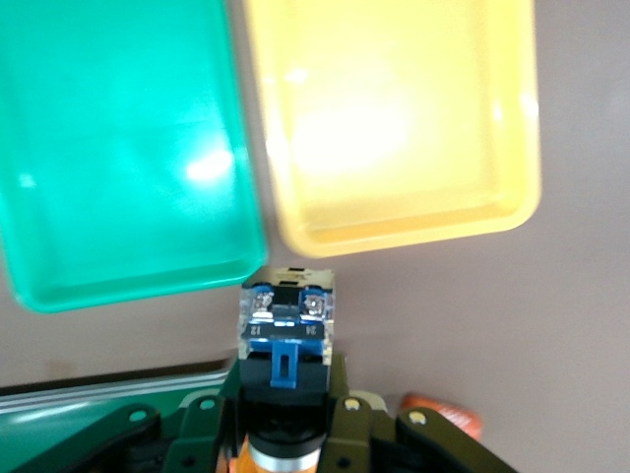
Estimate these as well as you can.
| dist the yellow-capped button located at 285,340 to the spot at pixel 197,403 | 0.033 m |
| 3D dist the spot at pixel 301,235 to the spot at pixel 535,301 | 0.280 m |
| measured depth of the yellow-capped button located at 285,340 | 0.121 m |
